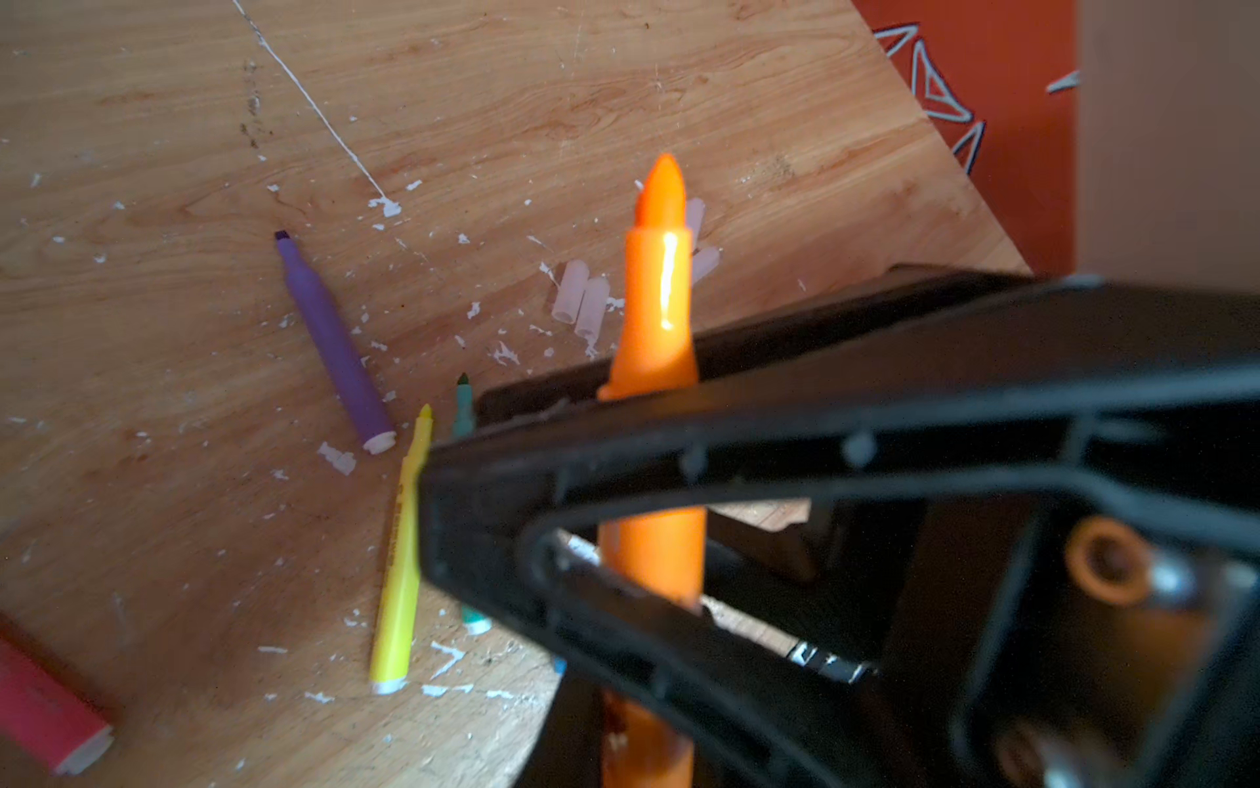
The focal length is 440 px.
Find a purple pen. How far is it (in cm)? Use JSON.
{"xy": [308, 291], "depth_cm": 23.0}
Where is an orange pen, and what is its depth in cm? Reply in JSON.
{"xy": [640, 762], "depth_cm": 6.8}
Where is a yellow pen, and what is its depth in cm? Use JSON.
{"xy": [400, 592], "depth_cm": 20.7}
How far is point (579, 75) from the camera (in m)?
0.34
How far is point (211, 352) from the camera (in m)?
0.22
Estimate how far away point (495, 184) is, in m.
0.29
